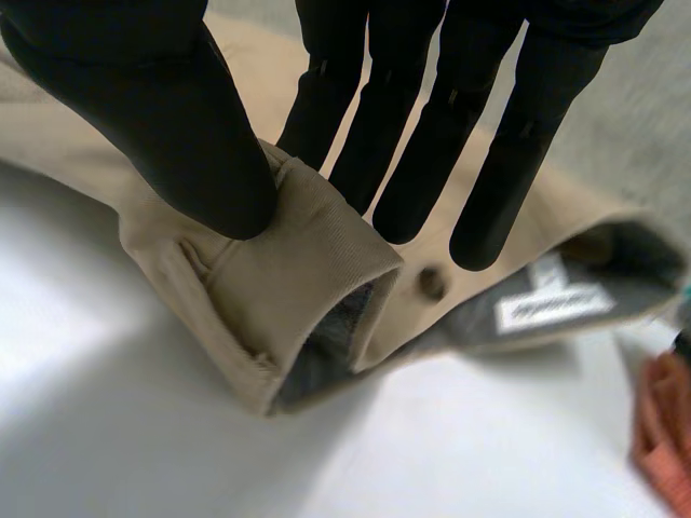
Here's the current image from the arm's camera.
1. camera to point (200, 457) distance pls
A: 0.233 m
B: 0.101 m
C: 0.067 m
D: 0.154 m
D
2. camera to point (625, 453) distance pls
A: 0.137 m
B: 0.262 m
B
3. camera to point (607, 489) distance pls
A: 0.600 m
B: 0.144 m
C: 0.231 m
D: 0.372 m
C
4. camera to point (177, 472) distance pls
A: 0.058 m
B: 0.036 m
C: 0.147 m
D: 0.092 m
C
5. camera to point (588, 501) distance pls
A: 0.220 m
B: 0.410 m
A
